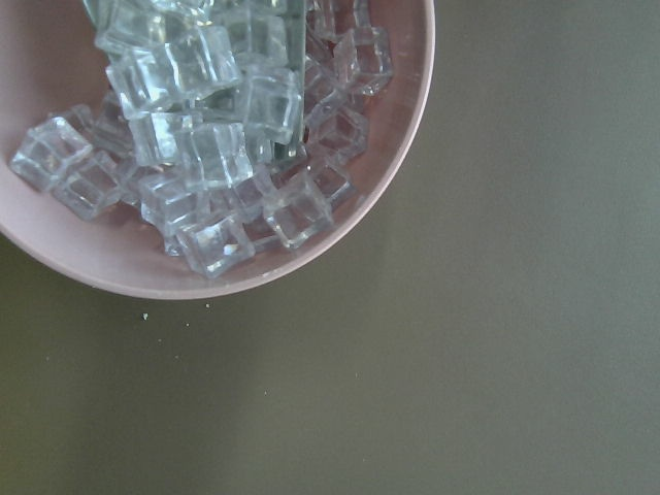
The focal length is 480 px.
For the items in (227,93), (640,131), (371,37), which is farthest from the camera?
(640,131)

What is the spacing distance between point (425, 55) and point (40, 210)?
0.570 ft

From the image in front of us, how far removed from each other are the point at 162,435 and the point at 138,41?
0.22 m

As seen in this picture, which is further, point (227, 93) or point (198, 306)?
point (198, 306)

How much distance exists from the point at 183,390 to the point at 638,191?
29.1 centimetres

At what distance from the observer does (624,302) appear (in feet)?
0.91

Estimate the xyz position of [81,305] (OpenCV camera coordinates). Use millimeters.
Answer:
(-148, 36, 284)

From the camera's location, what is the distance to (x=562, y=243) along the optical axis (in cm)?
27.7

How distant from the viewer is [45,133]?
0.21 metres

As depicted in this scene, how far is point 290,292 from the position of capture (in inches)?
11.05

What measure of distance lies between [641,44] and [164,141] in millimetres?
268

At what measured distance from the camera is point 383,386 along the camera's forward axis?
0.926 feet

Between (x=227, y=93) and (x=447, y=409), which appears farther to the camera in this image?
(x=447, y=409)

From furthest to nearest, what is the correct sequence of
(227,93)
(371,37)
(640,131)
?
1. (640,131)
2. (371,37)
3. (227,93)

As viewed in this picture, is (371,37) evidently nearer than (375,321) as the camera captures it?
Yes

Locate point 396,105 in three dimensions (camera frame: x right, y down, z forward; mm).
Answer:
(29, -62, 212)

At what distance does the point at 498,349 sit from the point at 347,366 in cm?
9.0

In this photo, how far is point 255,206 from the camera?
20.9cm

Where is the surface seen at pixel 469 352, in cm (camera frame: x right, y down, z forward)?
(8.1, 6.3, 28.1)

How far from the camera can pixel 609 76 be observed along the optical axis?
0.27m

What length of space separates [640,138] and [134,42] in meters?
0.27

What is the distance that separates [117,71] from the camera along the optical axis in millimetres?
193

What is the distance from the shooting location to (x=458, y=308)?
0.28 meters
